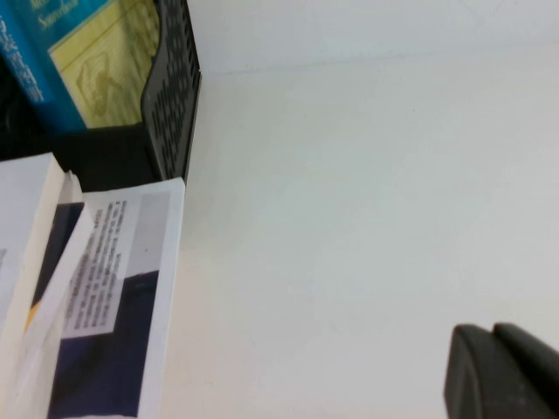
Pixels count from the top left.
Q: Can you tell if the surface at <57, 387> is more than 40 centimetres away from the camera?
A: no
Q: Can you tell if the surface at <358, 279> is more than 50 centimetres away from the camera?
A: no
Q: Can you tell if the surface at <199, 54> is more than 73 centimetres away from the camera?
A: no
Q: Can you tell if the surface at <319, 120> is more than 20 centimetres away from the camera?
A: yes
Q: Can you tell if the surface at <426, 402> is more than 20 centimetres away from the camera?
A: yes
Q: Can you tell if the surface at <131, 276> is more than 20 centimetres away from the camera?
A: yes
